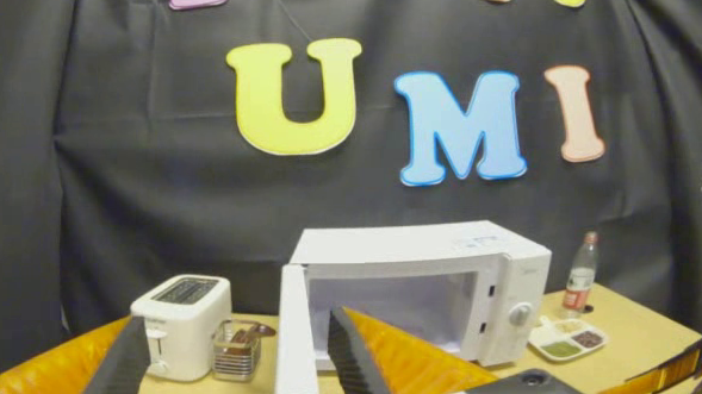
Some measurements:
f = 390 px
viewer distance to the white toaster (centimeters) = 55
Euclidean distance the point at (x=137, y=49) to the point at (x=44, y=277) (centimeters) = 79
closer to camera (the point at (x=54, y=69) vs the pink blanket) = not found
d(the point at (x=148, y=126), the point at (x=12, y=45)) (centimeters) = 47
